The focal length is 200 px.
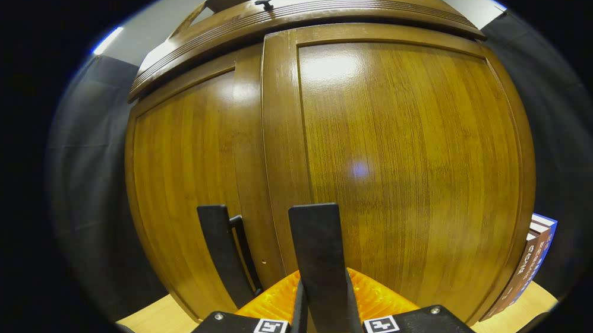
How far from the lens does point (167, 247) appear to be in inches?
8.64

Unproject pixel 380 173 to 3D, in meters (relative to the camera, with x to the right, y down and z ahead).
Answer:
(0.067, 0.005, 0.142)

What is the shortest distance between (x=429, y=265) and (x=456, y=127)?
151 mm

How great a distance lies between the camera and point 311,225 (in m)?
0.12

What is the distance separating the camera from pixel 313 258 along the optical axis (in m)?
0.11

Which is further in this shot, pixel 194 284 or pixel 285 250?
pixel 194 284

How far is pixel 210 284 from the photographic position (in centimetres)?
20.1

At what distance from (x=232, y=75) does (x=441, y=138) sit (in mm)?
221

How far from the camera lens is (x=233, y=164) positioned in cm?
18.2

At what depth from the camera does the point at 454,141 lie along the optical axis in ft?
0.40

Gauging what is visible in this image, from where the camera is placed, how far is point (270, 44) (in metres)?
0.16

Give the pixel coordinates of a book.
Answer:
(534, 260)

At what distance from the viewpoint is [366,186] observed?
0.14m

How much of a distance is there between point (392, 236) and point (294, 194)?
0.10 meters

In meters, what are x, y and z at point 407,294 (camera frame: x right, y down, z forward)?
(0.114, 0.153, 0.130)

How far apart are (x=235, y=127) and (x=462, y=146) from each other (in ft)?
0.71

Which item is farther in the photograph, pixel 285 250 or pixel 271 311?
pixel 285 250

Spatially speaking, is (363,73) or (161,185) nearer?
(363,73)
